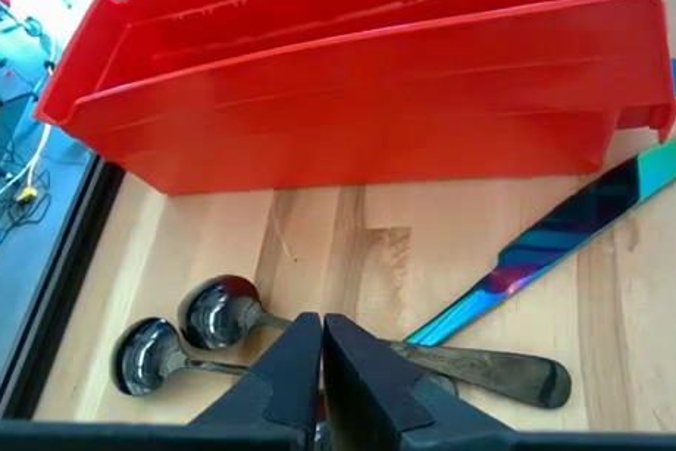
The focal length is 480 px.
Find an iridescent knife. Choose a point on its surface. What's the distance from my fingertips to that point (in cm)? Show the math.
Where the fingertips would meet: at (322, 336), depth: about 11.0 cm
Iridescent knife: at (631, 182), depth: about 21.0 cm
Ahead = object depth - fingertip depth = 21.0 - 11.0 = 10.0 cm
Right of the fingertips: about 14.7 cm
Down from the fingertips: about -5.1 cm
Straight-line distance = sqrt(ahead^2 + right^2 + down^2) = sqrt(10.0^2 + 14.7^2 + (-5.1)^2) = 18.5 cm
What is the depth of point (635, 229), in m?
0.203
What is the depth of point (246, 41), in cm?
30.5
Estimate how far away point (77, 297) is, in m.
0.333
